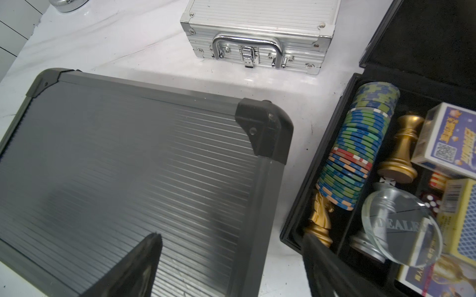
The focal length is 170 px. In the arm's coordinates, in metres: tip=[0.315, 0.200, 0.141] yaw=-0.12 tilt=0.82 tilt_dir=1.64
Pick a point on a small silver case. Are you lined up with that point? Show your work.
Small silver case: pixel (260, 25)
Going straight down, the gripper lands at: (241, 236)
Error right in the image: about 0.024 m
Error up in the image: about 0.228 m
Image right, in the arm's axes = (cos(yaw), sin(yaw)) = (cos(-0.12), sin(-0.12)) = (0.993, -0.120)
Image up, in the arm's axes = (-sin(yaw), cos(yaw)) = (0.120, 0.993)
Move = error right * image right + error up * image up = 0.024 * (0.993, -0.120) + 0.228 * (0.120, 0.993) = (0.051, 0.224) m
Target = tip + move = (0.315, 0.200) + (0.051, 0.224) = (0.366, 0.424) m
Distance to move = sqrt(0.051^2 + 0.224^2) = 0.230 m
Lined up (within 0.02 m)? 0.230 >= 0.02, so no
